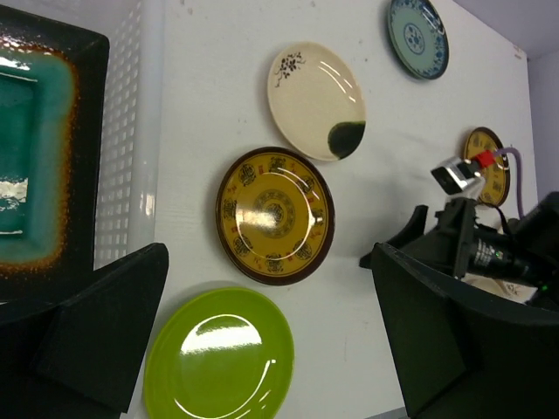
**Question:** As pictured, is the plastic bin at 131,22 to the left or the right of the gripper fingers?
**Answer:** left

**Question:** Does the plastic bin at 131,22 appear to the left or to the right of the cream plate at 315,98 in the frame?
**Answer:** left

**Question:** Horizontal direction for moving the lime green plate at 220,361 to the plastic bin at 131,22? (left/right)
**Answer:** left

**Question:** Direction check: does moving the cream plate at 315,98 to the big teal square plate at 53,61 mean going left or right in the image?
**Answer:** left

**Question:** so is the brown-yellow patterned plate at 274,209 more than 500 mm from the fingertips in a straight line or what?
**Answer:** Nope.

**Question:** What is the depth of the cream plate at 315,98 relative to the big teal square plate at 53,61, as seen from the camera: closer or farther?
**Answer:** farther

**Question:** In the image, does the cream plate at 315,98 appear up or down from the brown-yellow patterned plate at 274,209?
**Answer:** up

